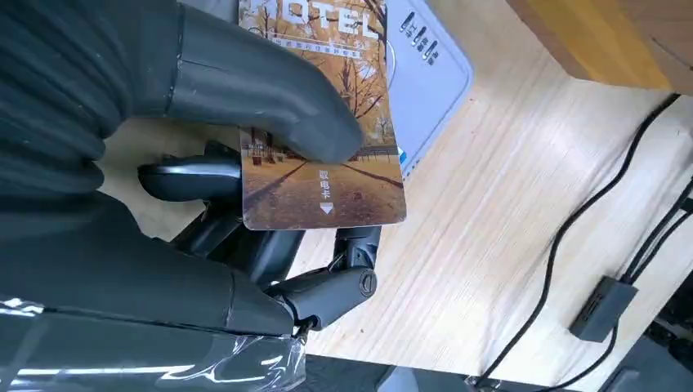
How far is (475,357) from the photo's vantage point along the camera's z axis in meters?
0.309

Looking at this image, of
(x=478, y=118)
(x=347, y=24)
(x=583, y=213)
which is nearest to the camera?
(x=347, y=24)

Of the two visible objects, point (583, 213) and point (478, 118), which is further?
point (583, 213)

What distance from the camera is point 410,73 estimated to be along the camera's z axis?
0.158 m

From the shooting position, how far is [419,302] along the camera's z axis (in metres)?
0.248

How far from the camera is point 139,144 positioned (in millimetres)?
147

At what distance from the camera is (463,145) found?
0.211 meters

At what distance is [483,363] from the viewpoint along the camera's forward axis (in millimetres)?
318

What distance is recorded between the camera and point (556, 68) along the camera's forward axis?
8.64 inches

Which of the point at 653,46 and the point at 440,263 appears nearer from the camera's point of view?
the point at 653,46

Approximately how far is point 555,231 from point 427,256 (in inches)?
5.02

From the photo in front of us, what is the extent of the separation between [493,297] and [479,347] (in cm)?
5.3

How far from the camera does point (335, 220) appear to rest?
0.114 m

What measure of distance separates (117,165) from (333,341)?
15.9 cm

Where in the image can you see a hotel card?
(345, 192)

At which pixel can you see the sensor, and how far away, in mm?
(429, 73), 162 mm

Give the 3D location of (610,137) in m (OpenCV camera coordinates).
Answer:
(0.201, -0.047, 0.267)

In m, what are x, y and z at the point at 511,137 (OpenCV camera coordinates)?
(0.105, -0.039, 0.225)

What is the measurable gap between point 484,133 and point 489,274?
0.381ft
